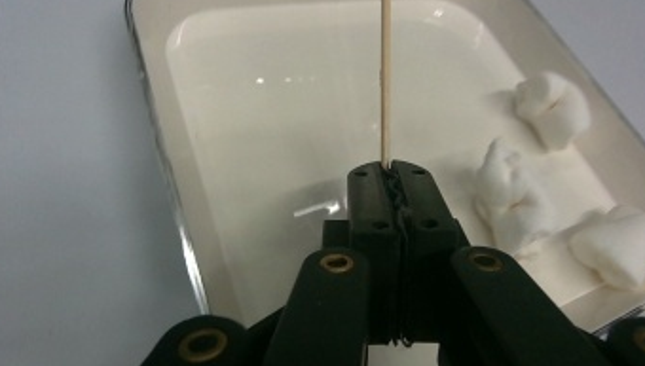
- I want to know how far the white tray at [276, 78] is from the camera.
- 0.140m.
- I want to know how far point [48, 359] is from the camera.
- 0.091m.
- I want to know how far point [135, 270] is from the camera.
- 0.103m.
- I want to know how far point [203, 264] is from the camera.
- 0.100m.
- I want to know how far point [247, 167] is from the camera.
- 0.121m.
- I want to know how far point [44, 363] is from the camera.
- 0.090m.
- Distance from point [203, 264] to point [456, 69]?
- 0.121m.
